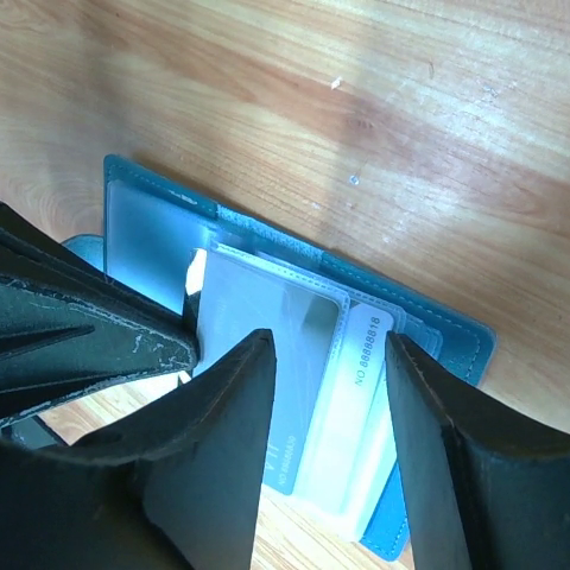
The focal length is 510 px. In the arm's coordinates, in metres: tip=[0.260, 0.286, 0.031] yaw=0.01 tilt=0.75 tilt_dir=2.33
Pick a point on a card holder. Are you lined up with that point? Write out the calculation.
Card holder: at (165, 222)
Going straight down, the gripper lands at: (336, 330)
Gap right in the picture ≈ -0.074 m
Gap up in the picture ≈ 0.026 m
Picture right, in the arm's axes = (cos(yaw), sin(yaw)) = (cos(0.01), sin(0.01)) = (1.000, 0.010)
Picture up, in the arm's axes = (-sin(yaw), cos(yaw)) = (-0.010, 1.000)
Move = gap right × picture right + gap up × picture up = -0.074 × (1.000, 0.010) + 0.026 × (-0.010, 1.000) = (-0.074, 0.025) m
Target = tip + move = (0.260, 0.286) + (-0.074, 0.025) = (0.186, 0.311) m
Distance to move = √((-0.074)² + 0.025²) = 0.078 m
Lined up (within 0.02 m)? 0.078 ≥ 0.02, so no
